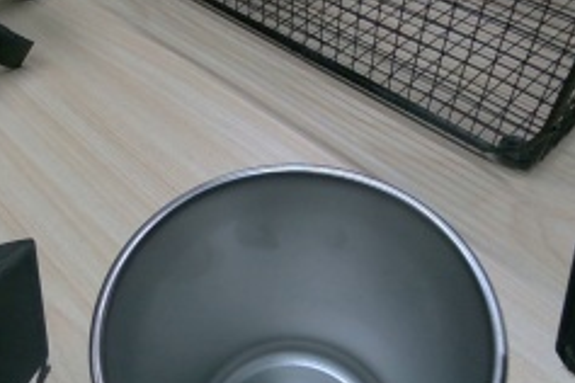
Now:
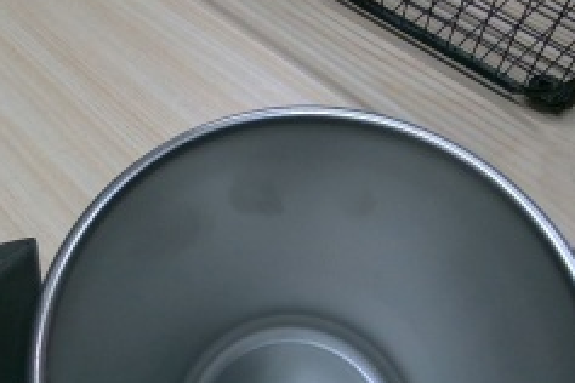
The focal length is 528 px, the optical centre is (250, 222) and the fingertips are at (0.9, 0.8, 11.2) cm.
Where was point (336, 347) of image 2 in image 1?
[328, 368]
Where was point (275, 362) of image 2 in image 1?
[276, 382]
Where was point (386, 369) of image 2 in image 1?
out of view
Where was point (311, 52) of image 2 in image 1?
[310, 120]
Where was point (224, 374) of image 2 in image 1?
out of view
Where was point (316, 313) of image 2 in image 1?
[310, 339]
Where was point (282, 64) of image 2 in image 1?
[285, 130]
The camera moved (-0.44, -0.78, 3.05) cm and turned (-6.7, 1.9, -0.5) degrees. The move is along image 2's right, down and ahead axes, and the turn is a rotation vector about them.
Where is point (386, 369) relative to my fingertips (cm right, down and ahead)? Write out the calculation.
Match in image 1: out of view, so can't triangulate
Estimated depth ≈ 10.3 cm
Right of the camera = (x − centre x) × depth ÷ focal length = (386 − 250) × 10.3 ÷ 528 = 2.7 cm
Down from the camera = (y − centre y) × depth ÷ focal length = (369 − 222) × 10.3 ÷ 528 = 2.9 cm
Offset = (right, down, depth) − fingertips = (2.7, 2.9, 10.3) − (0.9, 0.8, 11.2) = (1.8, 2.1, -0.9) cm
Would closing now pinch that exact spot? maybe
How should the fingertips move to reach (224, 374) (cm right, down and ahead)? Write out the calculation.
Match in image 1: out of view, so can't triangulate
Estimated depth ≈ 10.6 cm
Right of the camera = (x − centre x) × depth ÷ focal length = (224 − 250) × 10.6 ÷ 528 = -0.5 cm
Down from the camera = (y − centre y) × depth ÷ focal length = (374 − 222) × 10.6 ÷ 528 = 3.1 cm
Offset = (right, down, depth) − fingertips = (-0.5, 3.1, 10.6) − (0.9, 0.8, 11.2) = (-1.4, 2.3, -0.6) cm
Would closing now pinch that exact spot? no
